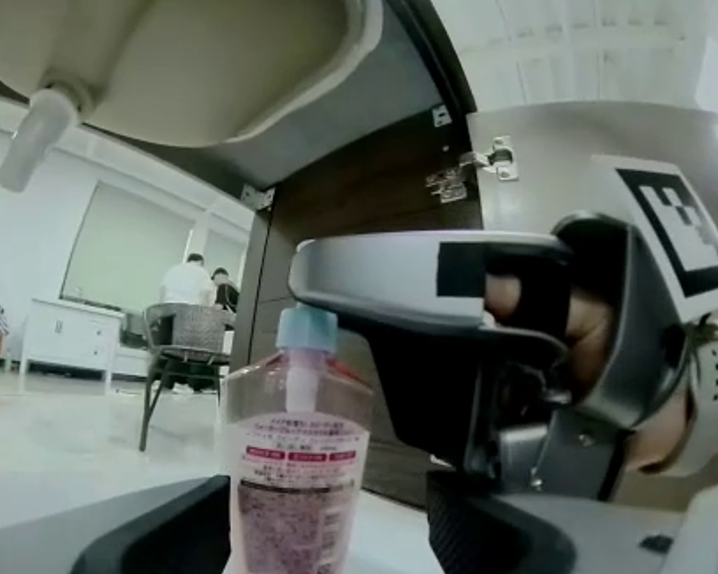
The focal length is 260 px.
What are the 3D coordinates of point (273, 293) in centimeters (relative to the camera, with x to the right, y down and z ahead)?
(-14.5, 0.7, 44.6)

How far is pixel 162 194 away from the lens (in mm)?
3433

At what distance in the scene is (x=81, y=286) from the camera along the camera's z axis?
2.351 m

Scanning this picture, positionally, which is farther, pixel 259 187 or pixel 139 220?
pixel 139 220

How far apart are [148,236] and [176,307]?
3.042 metres

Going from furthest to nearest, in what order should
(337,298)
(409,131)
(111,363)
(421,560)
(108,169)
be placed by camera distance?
(108,169)
(111,363)
(409,131)
(421,560)
(337,298)

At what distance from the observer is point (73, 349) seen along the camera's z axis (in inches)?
70.21

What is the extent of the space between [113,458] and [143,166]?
154.19 inches

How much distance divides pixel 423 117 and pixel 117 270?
404.7cm

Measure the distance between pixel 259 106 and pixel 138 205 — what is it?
417.6 cm

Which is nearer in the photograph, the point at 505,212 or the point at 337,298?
the point at 337,298

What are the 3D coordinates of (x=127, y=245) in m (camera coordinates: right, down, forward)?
(-3.098, -0.734, 2.952)

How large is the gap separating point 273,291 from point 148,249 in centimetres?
398.8

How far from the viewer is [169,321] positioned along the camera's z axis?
1160 mm

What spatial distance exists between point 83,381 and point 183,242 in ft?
8.228

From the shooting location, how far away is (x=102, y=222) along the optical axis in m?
2.674

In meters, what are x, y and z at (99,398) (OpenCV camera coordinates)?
(-1.848, 0.702, 1.271)

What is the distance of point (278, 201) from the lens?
528 mm

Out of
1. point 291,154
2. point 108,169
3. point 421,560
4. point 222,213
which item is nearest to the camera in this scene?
point 421,560

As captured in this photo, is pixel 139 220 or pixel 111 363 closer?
pixel 111 363

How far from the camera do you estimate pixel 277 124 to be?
0.418 m

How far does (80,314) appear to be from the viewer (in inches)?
74.97

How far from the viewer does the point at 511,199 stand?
0.829 ft
